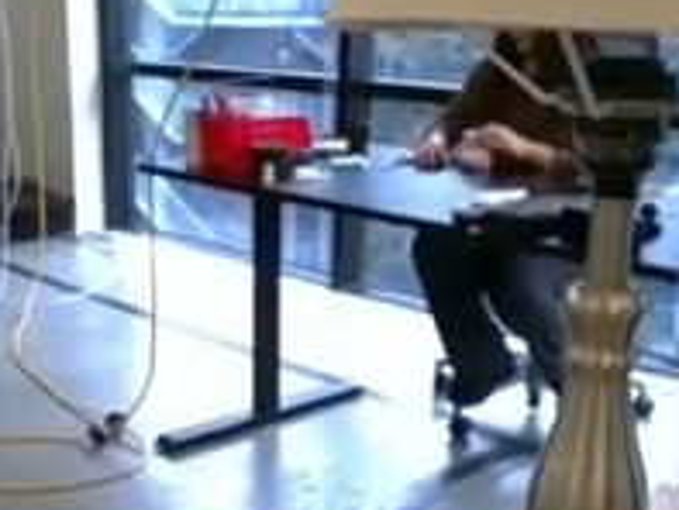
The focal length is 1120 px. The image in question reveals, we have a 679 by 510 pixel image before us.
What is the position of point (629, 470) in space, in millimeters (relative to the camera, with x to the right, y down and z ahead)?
(135, 101, 521)

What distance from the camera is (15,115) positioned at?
5310 mm

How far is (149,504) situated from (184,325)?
1.481 metres

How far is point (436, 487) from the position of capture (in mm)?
2902

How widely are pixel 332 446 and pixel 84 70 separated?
9.055ft

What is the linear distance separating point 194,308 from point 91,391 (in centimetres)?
93.6

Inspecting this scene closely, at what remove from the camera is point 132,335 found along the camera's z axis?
401.1cm

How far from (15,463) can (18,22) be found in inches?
114.67

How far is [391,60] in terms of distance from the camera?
4.207m

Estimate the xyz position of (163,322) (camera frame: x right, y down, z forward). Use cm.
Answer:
(-66.5, 25.8, 417.1)

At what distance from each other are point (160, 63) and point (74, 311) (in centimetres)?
137.4

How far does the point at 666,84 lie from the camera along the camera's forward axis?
1.572 feet

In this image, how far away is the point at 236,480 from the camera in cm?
288.5

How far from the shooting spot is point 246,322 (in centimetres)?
416.4

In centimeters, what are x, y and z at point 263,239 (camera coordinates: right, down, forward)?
(-21.3, -3.6, 309.5)

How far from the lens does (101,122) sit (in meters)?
5.316

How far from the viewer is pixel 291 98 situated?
4563 mm
